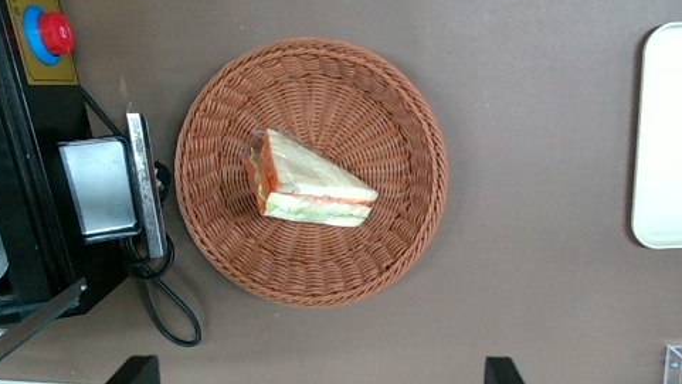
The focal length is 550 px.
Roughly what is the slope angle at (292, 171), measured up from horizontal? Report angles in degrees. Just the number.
76
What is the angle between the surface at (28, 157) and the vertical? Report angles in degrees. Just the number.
44
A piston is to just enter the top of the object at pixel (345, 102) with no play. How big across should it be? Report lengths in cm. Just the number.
27.4
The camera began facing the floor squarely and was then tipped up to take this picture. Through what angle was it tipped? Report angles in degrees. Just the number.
12
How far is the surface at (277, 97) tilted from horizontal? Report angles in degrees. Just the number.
3
